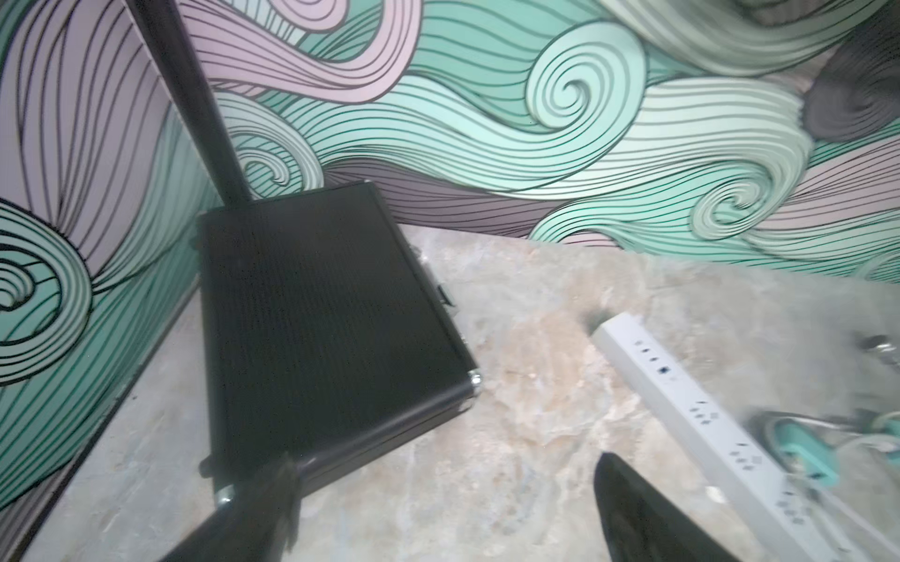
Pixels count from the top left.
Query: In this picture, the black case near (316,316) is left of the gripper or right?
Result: left
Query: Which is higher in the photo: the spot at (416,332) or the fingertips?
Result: the spot at (416,332)
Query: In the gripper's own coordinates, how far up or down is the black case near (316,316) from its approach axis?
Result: 68mm down
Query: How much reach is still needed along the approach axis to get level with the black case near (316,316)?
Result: 190mm
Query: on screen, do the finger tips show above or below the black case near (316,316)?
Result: below
